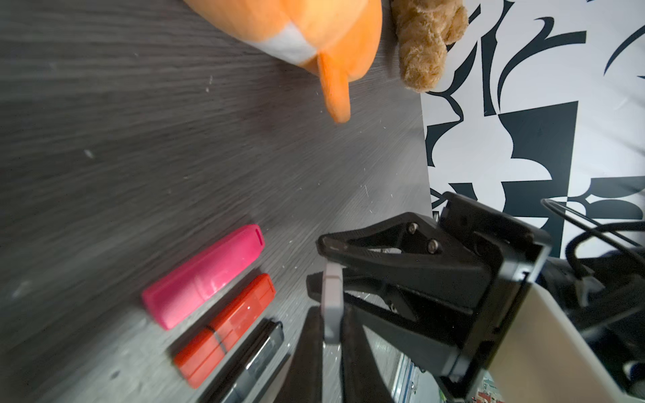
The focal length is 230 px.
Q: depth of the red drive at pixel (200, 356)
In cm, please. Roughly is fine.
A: 10 cm
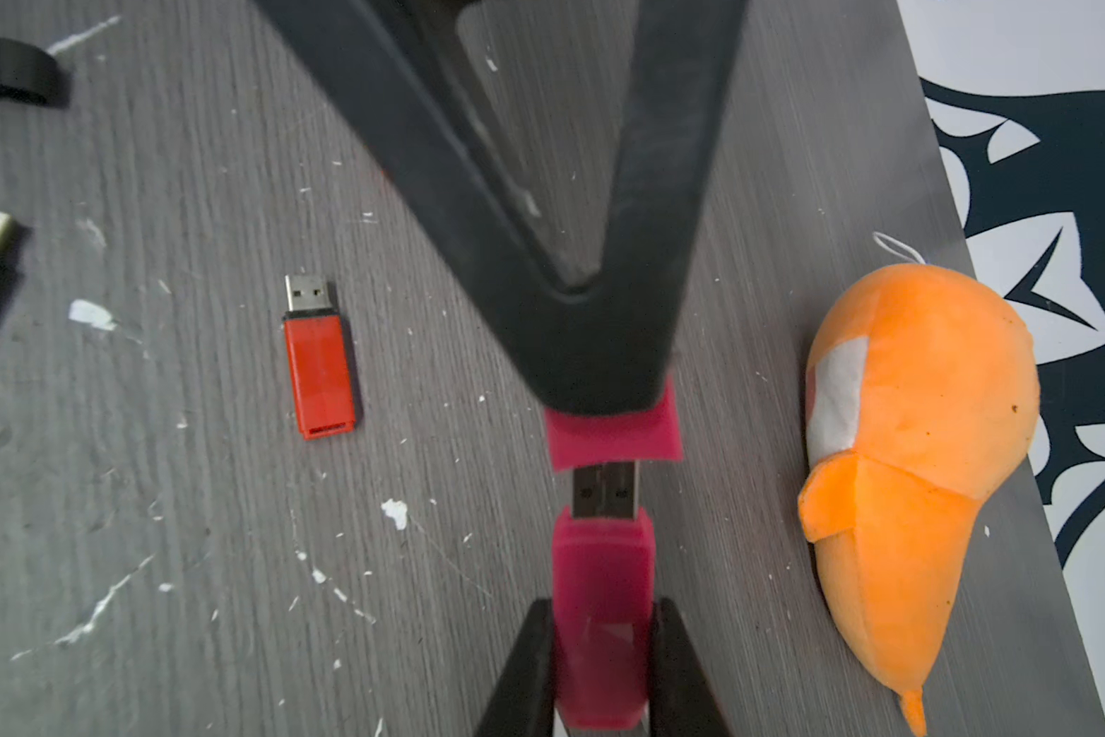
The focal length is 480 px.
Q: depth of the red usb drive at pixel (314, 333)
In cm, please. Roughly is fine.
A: 16 cm
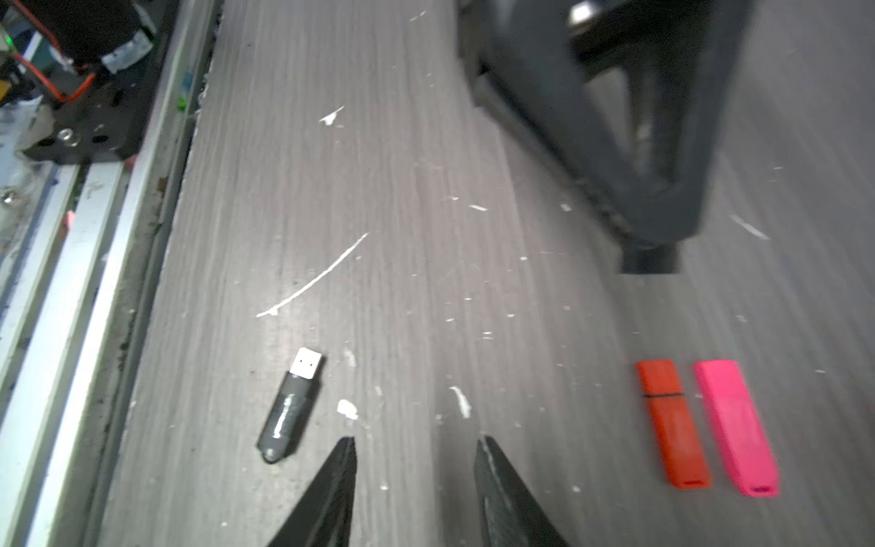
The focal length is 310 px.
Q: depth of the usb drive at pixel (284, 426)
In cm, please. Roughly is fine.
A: 15 cm
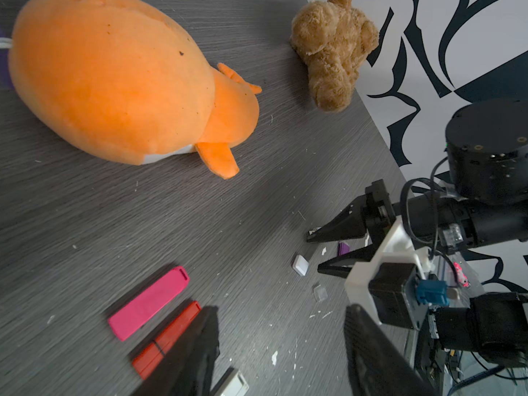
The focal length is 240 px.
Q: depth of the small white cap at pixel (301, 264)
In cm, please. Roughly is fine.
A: 29 cm
